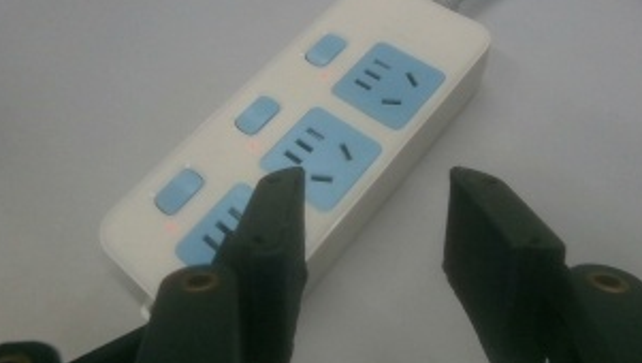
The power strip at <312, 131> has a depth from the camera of 17.6 cm.
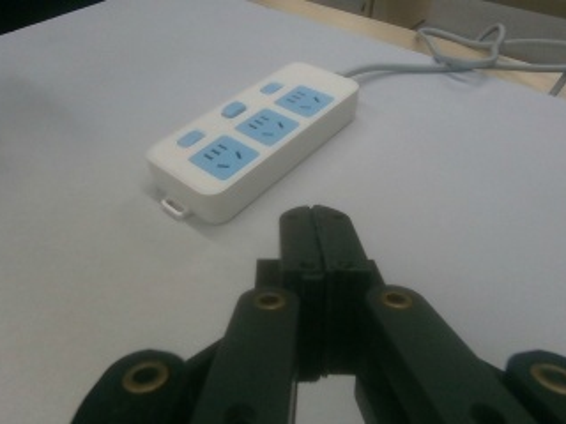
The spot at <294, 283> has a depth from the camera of 8.2 cm.
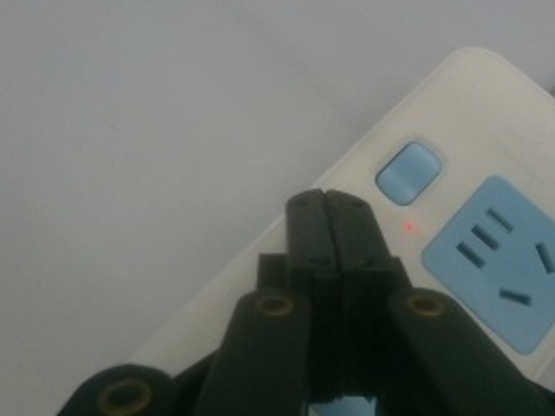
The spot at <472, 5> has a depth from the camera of 17.7 cm.
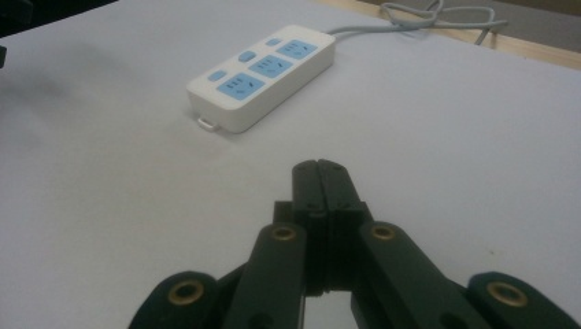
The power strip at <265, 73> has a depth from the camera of 28.7 cm.
